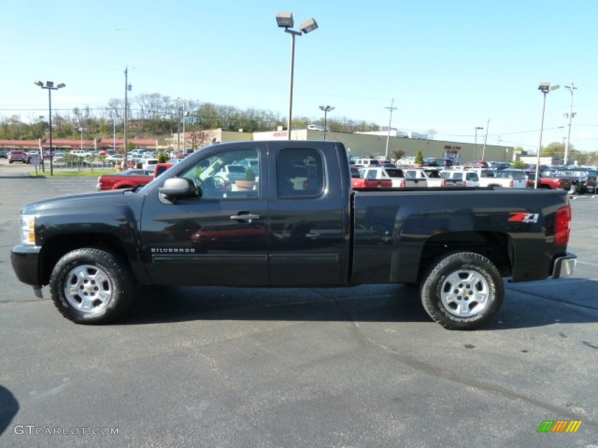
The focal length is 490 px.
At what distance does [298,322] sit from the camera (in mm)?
5230

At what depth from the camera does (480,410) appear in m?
3.41

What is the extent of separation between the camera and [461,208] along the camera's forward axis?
191 inches

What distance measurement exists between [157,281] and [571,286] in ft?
18.7

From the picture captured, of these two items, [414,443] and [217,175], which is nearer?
[414,443]

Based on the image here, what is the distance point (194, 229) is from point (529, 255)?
3.43 metres

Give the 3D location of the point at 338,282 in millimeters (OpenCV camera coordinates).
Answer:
(407, 605, 5004)

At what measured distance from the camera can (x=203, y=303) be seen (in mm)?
5910

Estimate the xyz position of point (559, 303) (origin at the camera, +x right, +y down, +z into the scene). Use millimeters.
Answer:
(3276, 994, 6094)

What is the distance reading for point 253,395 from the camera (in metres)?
3.60

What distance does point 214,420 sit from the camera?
3236mm

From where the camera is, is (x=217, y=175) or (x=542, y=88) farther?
(x=542, y=88)

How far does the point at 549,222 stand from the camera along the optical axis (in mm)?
4957

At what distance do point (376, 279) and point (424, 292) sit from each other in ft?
1.75

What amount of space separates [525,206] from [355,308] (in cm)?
217

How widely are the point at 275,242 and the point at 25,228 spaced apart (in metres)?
2.58

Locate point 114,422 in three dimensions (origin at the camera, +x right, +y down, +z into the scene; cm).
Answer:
(-122, 131, 321)

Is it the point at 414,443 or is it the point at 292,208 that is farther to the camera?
the point at 292,208

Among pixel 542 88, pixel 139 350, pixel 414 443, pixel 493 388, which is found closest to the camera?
pixel 414 443

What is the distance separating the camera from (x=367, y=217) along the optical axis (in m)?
4.79

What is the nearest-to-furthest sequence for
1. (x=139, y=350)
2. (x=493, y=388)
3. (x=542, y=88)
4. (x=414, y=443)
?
(x=414, y=443), (x=493, y=388), (x=139, y=350), (x=542, y=88)

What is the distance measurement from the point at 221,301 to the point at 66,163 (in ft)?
201

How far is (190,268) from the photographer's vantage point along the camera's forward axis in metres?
4.91
